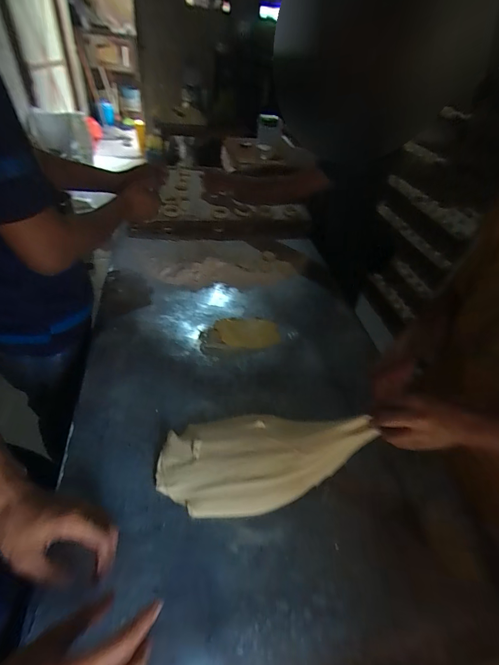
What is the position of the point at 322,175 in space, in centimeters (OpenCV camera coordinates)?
(23.6, -50.3, 103.6)

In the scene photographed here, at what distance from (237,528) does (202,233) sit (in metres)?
0.863

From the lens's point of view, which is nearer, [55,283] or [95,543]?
[95,543]

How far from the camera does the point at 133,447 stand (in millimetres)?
522

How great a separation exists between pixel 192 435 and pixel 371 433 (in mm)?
290

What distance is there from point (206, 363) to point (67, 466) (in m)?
0.289

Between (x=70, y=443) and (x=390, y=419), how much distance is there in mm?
500

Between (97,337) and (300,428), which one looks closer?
(300,428)

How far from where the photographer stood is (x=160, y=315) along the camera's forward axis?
2.490 feet

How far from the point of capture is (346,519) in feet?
1.605

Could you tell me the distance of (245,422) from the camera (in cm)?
54.5

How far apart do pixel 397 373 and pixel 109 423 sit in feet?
1.732

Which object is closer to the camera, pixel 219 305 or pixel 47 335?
pixel 47 335

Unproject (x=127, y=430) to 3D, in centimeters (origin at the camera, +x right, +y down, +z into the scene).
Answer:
(-20.5, 16.4, 53.9)

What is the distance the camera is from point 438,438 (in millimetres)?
462

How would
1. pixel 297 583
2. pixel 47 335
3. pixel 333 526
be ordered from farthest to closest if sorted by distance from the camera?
pixel 47 335 > pixel 333 526 > pixel 297 583

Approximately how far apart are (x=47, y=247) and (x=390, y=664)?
2.399 ft

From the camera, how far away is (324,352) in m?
0.693

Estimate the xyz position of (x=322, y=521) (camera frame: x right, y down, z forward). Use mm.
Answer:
(109, 282, 482)

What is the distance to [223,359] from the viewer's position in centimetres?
66.9

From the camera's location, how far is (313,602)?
1.321 feet

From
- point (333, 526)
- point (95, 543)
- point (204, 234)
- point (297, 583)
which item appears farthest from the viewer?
point (204, 234)

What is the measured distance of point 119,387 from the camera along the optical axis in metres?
0.598
